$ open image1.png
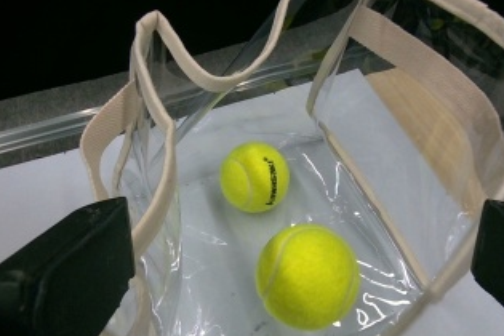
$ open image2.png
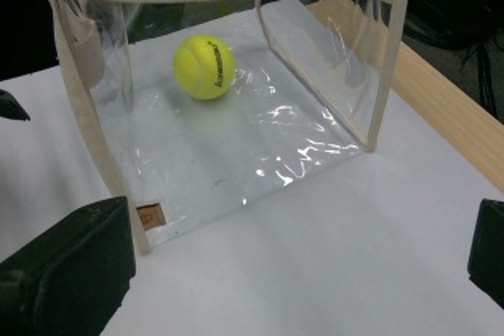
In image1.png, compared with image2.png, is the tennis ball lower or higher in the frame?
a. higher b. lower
b
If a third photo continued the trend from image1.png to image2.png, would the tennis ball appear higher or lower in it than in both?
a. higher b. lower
a
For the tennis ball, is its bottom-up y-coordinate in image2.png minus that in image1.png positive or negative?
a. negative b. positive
b
